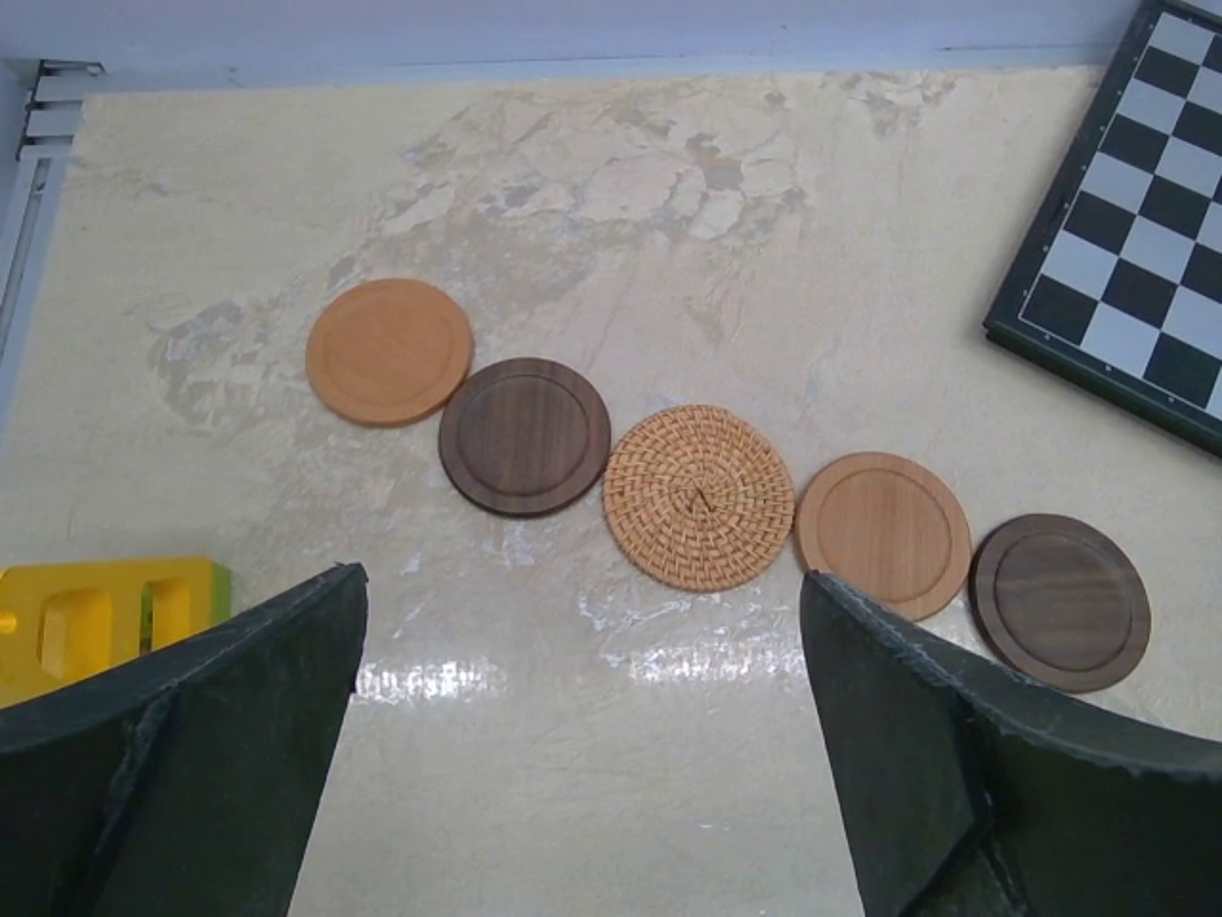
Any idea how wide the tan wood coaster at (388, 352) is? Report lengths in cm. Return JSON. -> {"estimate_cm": 9.0}
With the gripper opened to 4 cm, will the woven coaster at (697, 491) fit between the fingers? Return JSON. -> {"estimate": false}
